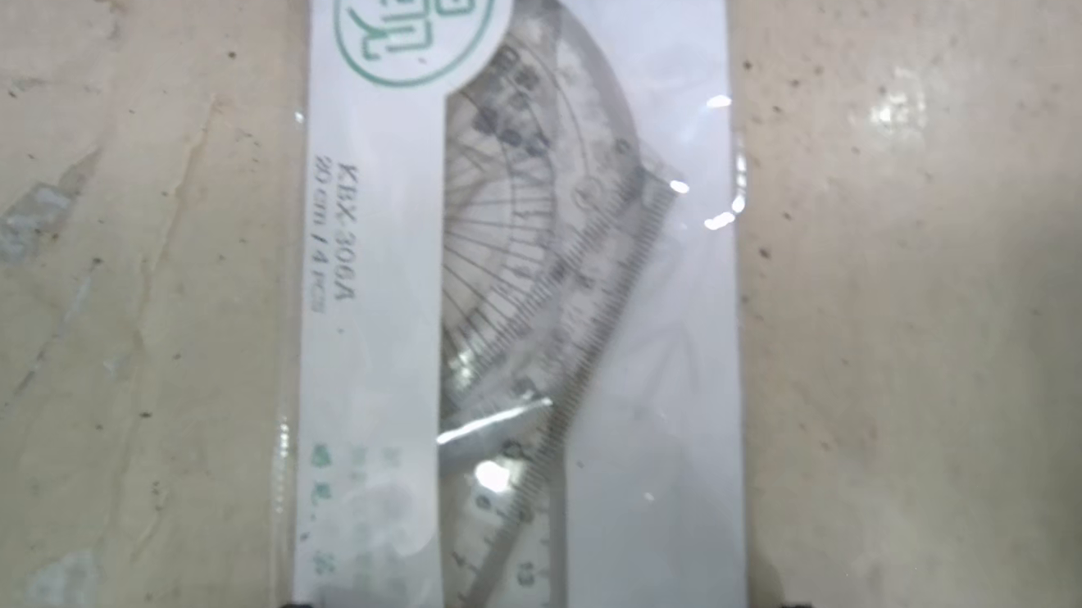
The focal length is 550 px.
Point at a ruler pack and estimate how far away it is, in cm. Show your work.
Pixel: (518, 562)
Edges: (300, 335), (736, 335)
Apparent span = 736 - 300 = 436 px
True span ≈ 7.3 cm
Distance from the camera = focal length · true span / apparent span = 550 · 7.3 / 436 = 9.2 cm
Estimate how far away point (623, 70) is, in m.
0.095
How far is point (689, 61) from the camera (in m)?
0.095
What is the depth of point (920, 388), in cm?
8.8
